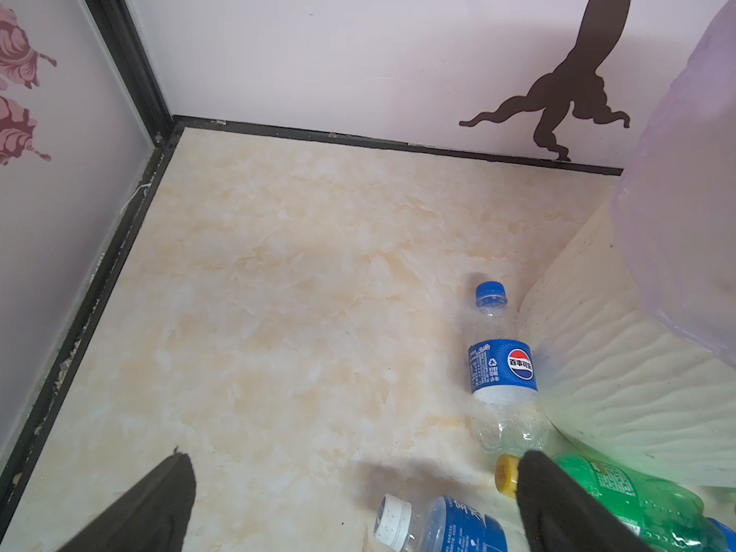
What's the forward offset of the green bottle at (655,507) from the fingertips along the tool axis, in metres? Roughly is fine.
That'd be 0.10 m.

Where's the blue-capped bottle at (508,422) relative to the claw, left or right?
That's right.

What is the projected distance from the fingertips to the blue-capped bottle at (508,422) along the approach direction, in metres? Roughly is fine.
0.18 m.

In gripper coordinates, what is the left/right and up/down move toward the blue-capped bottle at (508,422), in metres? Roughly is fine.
It's 0.16 m to the right and 0.19 m down in the gripper's frame.

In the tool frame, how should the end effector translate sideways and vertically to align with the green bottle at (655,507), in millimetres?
To line the gripper up with the green bottle at (655,507) in its own frame, it should move 234 mm to the right and 177 mm down.

